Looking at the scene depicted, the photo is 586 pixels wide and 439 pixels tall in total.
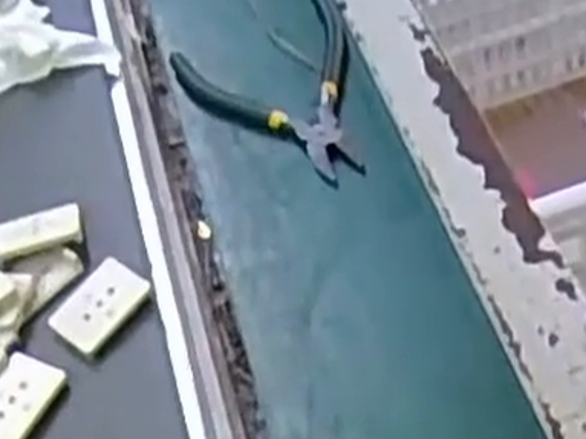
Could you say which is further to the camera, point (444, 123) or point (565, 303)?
point (444, 123)

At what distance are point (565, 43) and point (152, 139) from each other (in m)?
0.635

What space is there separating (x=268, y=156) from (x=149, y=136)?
60 millimetres

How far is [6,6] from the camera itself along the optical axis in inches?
23.18

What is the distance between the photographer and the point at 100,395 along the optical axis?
0.456 m

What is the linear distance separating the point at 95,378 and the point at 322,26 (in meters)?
0.235

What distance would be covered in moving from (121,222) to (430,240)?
0.444 ft

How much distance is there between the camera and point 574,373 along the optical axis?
456 millimetres

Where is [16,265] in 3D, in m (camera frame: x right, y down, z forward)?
(-0.117, 0.019, 0.486)

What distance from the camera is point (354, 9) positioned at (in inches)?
23.81

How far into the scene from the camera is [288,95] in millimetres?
571

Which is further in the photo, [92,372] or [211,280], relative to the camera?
[211,280]

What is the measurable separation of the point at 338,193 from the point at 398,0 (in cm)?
13.0

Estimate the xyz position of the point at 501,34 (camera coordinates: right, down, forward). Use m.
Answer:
(0.194, -0.172, 1.057)

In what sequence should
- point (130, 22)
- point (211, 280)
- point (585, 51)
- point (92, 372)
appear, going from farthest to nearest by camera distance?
1. point (585, 51)
2. point (130, 22)
3. point (211, 280)
4. point (92, 372)

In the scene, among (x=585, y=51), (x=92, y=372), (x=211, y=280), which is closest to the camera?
(x=92, y=372)

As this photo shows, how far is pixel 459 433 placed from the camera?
45.3 cm

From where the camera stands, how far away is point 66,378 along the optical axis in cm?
45.6

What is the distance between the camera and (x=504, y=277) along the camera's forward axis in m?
0.489

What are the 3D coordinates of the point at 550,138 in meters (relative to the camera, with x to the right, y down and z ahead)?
(0.252, -0.080, 1.120)

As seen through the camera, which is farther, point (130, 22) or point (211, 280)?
point (130, 22)

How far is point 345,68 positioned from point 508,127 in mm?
559

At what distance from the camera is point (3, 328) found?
0.467 m
